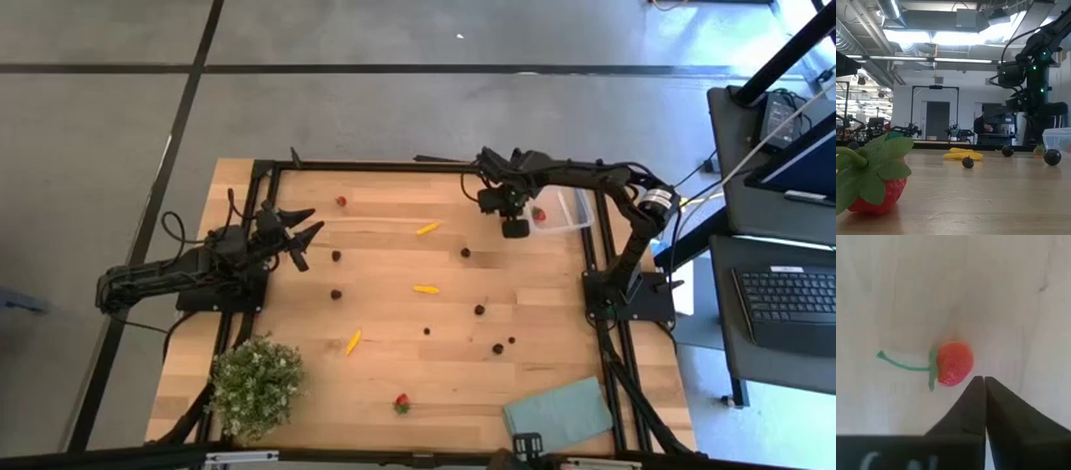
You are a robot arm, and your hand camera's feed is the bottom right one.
is the camera less than 20 cm away from the green stem at <933, 368>
Format: JSON
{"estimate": true}

Estimate the distance from the camera to the spot at pixel <1020, 422>. Give it in cm. Format: JSON
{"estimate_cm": 6.4}

how far away is the spot at pixel <974, 278> from the camera in this shot
Give it in cm. Format: JSON
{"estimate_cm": 12.4}

Let me know the depth of the spot at pixel <909, 375>. Give it in cm. Format: JSON
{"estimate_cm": 14.2}

